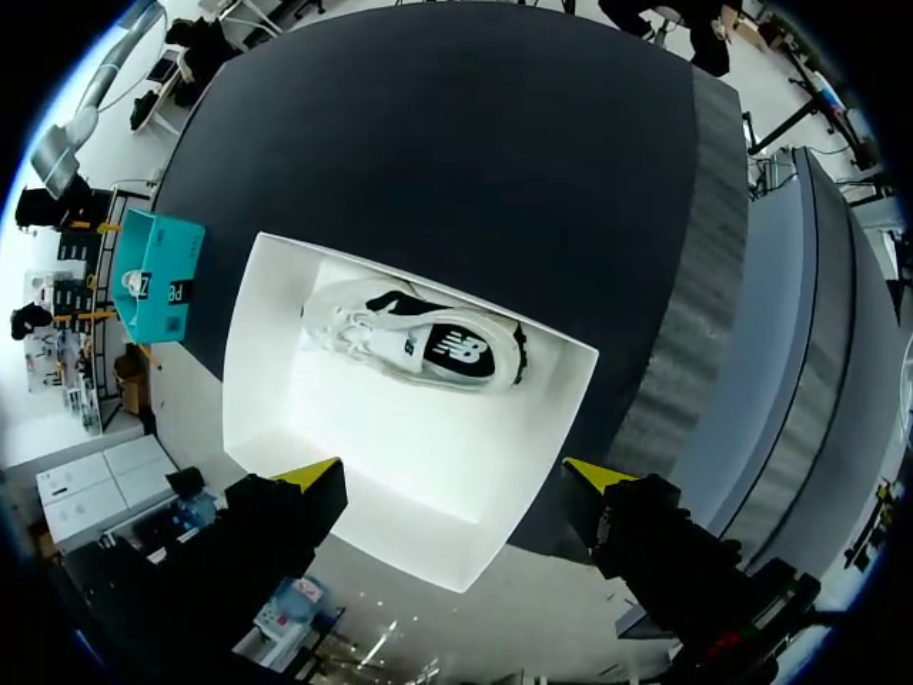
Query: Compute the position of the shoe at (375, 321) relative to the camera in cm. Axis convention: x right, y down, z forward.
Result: [-8.3, -3.0, 31.1]
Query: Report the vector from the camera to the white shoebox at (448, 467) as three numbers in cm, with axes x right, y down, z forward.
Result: [-0.8, 16.4, 39.9]
